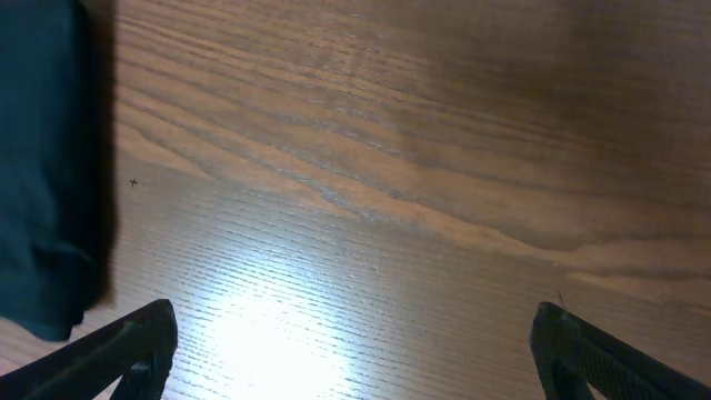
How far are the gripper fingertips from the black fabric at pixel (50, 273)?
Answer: 10.1 in.
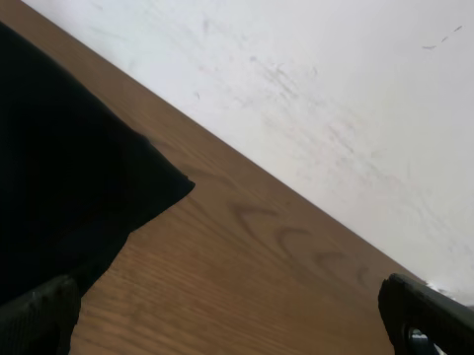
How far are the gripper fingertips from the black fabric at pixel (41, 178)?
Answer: 8.2 in.
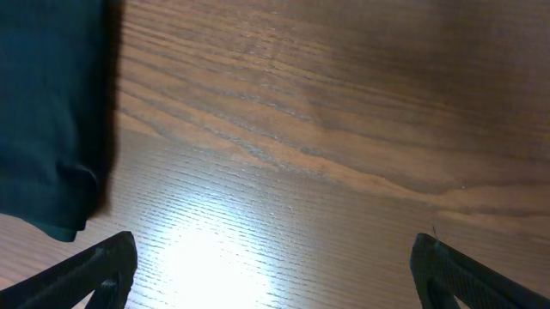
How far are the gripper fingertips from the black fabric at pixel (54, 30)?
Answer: 11.3 in.
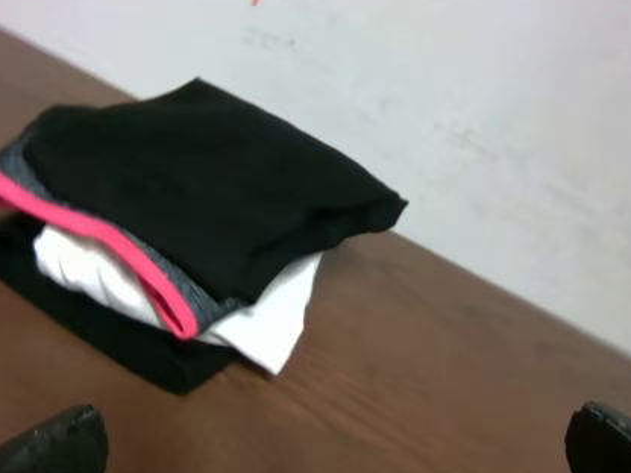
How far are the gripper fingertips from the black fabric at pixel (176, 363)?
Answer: 8.5 in.
